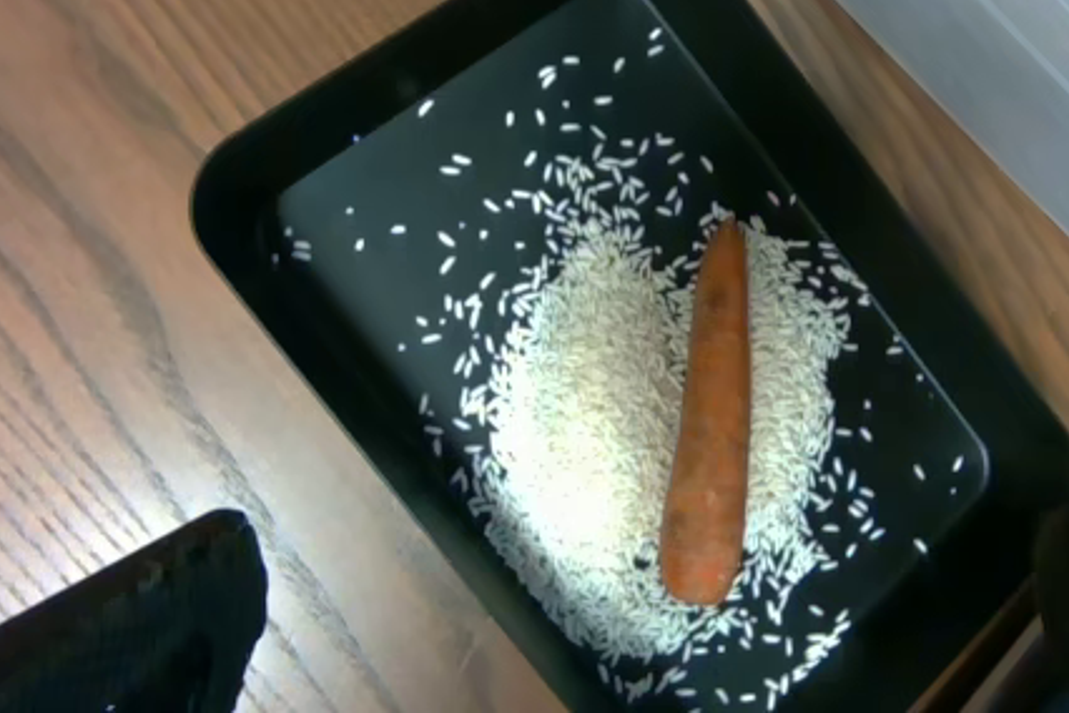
Prompt: How wide is the carrot located at column 706, row 498, so I know how far to open the claw?
Response: Approx. 23 mm.

Prompt: How long is the carrot located at column 706, row 498 please?
Response: Approx. 129 mm.

